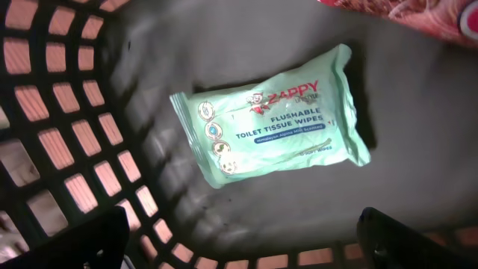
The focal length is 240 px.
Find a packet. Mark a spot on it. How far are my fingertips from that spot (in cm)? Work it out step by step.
Where the fingertips would meet: pixel (238, 220), depth: about 9.5 cm
Packet: pixel (266, 127), depth: about 16.7 cm
Forward = object depth - fingertip depth = 16.7 - 9.5 = 7.2 cm
Right of the fingertips: about 1.8 cm
Down from the fingertips: about -3.9 cm
Distance = sqrt(forward^2 + right^2 + down^2) = sqrt(7.2^2 + 1.8^2 + (-3.9)^2) = 8.4 cm
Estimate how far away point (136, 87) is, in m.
0.213
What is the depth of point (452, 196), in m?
0.168
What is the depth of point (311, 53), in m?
0.170
